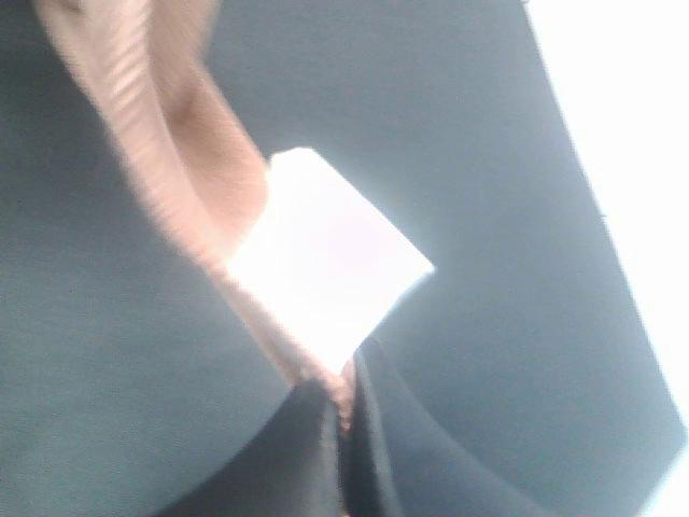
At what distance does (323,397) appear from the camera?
0.290 feet

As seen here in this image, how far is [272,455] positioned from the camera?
0.072 m

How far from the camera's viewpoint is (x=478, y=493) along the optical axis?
6.3cm

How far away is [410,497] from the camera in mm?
62

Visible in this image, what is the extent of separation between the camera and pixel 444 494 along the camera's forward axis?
62 mm

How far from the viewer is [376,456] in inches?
2.97
